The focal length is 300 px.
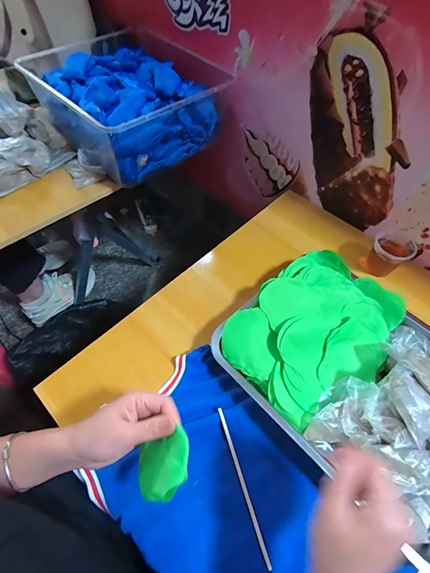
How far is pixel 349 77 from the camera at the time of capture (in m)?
0.48

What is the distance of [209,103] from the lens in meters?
0.59

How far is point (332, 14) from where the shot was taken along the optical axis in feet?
1.51

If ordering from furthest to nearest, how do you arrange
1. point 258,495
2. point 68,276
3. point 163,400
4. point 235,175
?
point 235,175 > point 68,276 > point 258,495 > point 163,400

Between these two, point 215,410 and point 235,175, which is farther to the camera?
point 235,175

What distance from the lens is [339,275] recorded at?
486 millimetres

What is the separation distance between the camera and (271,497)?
1.163ft

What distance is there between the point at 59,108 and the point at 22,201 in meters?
0.25

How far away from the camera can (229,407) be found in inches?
15.72

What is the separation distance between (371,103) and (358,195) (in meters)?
0.16

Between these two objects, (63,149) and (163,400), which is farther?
(63,149)

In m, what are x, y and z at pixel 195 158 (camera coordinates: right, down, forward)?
(-0.077, -0.507, 1.192)

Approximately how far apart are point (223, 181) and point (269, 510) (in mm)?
1099

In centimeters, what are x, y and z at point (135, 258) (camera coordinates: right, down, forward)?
(-31.6, -11.2, 119.0)

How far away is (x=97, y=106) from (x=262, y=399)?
0.57 metres

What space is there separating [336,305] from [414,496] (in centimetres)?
23.8

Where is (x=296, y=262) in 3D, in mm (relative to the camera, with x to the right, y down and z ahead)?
(131, -39, 484)

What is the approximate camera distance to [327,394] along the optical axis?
40.8cm

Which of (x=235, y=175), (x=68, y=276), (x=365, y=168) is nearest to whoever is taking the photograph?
(x=365, y=168)

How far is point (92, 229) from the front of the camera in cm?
88.2

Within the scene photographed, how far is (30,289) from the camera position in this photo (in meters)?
0.92

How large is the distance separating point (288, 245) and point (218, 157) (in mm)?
711

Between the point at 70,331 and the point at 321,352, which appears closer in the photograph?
the point at 321,352
